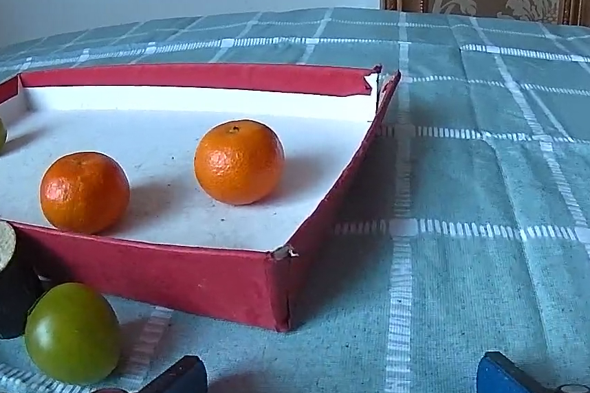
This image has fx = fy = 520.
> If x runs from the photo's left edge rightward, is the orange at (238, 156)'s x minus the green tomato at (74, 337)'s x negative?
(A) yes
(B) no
(B) no
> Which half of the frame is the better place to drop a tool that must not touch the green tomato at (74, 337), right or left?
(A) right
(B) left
(A) right
